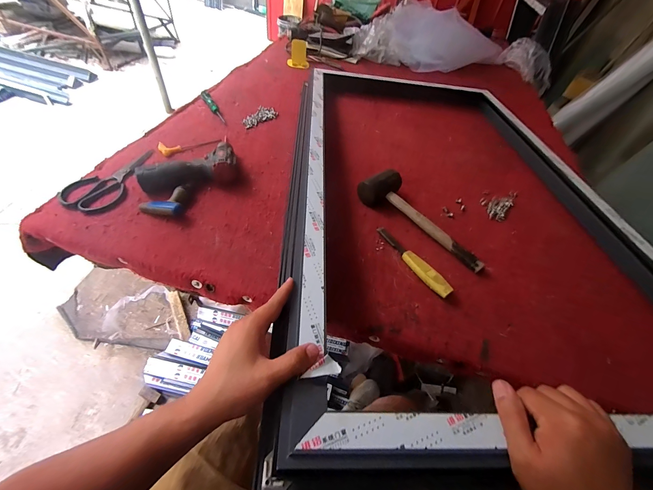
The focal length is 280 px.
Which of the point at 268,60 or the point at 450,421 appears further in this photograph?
the point at 268,60

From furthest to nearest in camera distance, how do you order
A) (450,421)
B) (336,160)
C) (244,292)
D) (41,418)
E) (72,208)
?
(41,418) > (336,160) > (72,208) > (244,292) > (450,421)

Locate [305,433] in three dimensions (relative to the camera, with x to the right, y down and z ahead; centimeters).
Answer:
(-2.1, 18.9, 28.0)

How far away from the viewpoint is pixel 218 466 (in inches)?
18.78

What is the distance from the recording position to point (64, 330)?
4.013ft

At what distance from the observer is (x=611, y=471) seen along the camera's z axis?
250mm

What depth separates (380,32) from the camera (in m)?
1.217

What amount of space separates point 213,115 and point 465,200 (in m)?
0.761

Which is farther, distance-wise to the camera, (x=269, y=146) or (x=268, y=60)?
(x=268, y=60)

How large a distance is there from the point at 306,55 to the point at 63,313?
1.565m

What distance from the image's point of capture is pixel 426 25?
131.9cm

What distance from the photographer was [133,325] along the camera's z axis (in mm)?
1249

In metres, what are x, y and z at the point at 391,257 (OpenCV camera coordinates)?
(0.132, 0.025, 0.563)

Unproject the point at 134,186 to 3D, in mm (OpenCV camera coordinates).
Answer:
(-421, -127, 610)

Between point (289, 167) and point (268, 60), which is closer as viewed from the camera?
point (289, 167)

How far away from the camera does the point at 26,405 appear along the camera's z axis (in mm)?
1058

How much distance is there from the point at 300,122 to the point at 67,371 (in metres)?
1.327

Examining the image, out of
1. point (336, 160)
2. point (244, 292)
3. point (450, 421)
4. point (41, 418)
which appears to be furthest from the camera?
point (41, 418)

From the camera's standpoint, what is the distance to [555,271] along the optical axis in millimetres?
577

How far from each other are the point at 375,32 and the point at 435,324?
128.2 cm

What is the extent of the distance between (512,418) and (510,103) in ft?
4.252

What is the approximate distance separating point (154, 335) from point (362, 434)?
4.106 ft

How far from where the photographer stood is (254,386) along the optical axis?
0.924 ft
